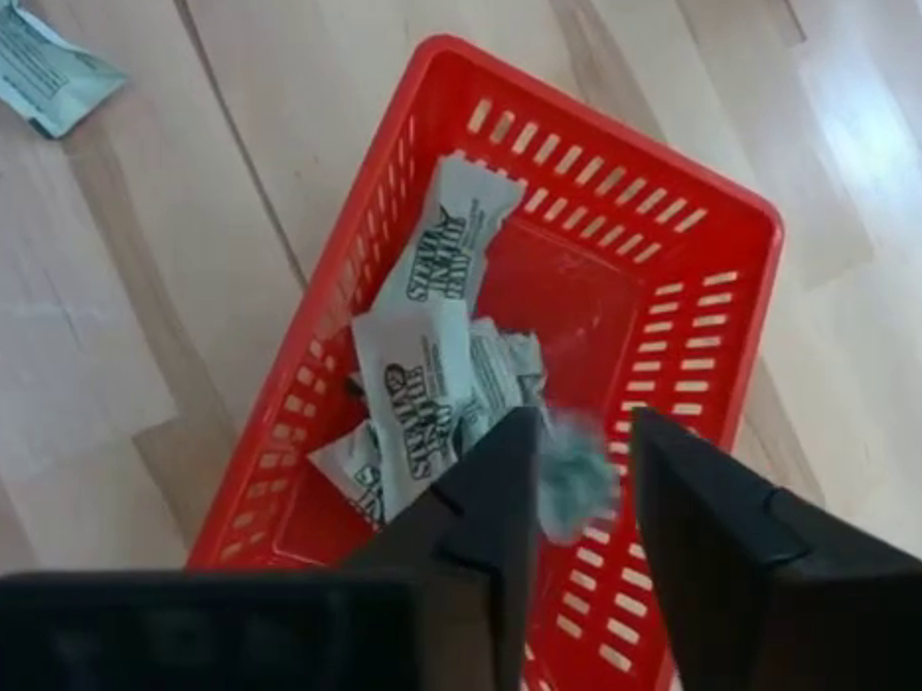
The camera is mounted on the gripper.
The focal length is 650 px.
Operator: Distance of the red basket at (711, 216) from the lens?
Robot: ~7.3 inches
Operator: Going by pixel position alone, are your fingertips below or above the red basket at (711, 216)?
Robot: below
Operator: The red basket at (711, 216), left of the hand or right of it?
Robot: right
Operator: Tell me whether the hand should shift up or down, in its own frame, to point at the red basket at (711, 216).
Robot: up
